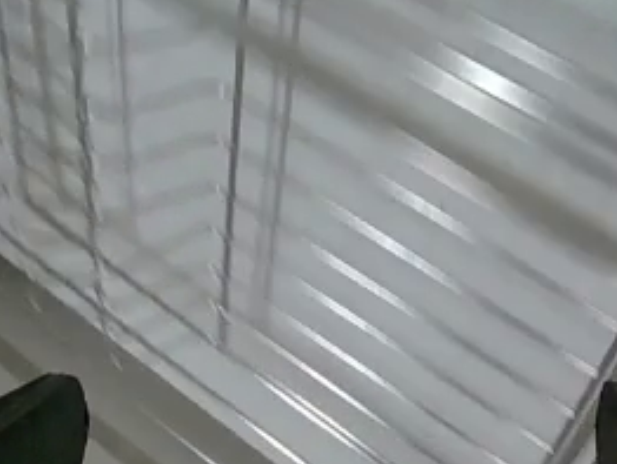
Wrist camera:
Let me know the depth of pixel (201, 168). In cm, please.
About 50.7 centimeters.
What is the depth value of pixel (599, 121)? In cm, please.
Depth: 33.3 centimeters.
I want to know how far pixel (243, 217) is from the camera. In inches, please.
20.0 inches from the camera.
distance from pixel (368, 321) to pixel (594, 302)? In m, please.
~0.139 meters
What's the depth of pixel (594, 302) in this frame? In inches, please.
That's 14.8 inches.
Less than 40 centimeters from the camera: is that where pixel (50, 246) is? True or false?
False
